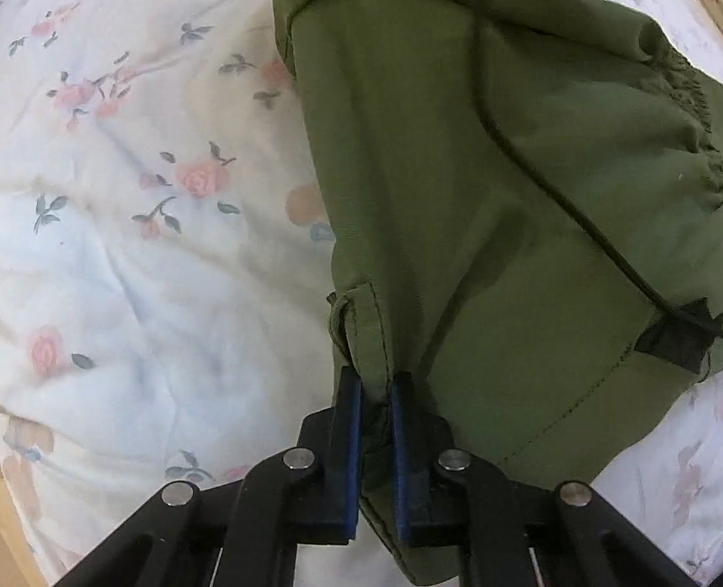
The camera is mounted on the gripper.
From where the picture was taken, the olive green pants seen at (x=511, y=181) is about 148 millimeters away.
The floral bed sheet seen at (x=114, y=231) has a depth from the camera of 137 millimeters.
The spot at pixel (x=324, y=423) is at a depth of 94 millimeters.
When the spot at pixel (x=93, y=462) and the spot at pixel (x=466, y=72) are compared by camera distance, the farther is the spot at pixel (x=466, y=72).
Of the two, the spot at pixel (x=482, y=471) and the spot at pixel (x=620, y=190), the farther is the spot at pixel (x=620, y=190).
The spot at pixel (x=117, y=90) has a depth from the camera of 148 millimeters.
